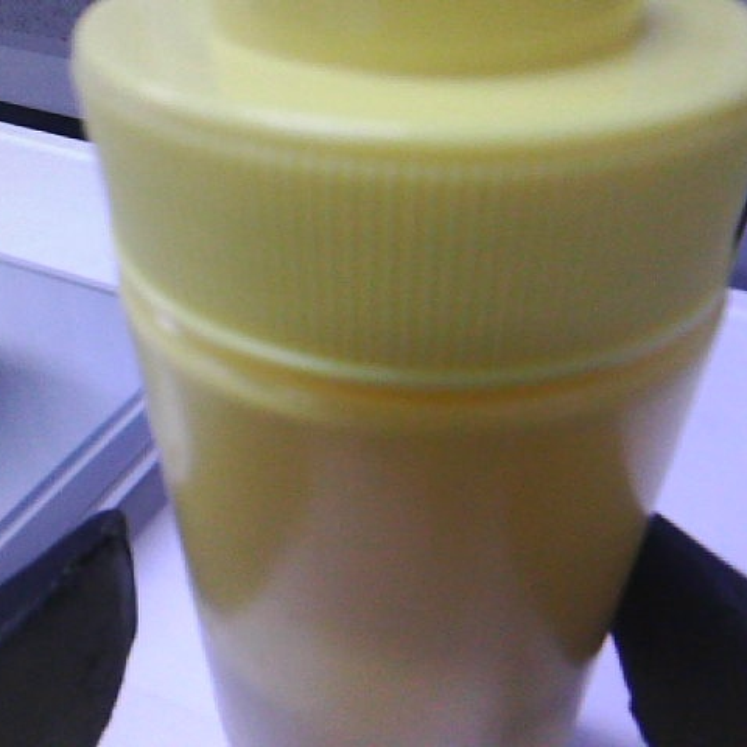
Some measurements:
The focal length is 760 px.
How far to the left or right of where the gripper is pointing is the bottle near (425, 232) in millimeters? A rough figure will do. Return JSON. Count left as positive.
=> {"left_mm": -2}
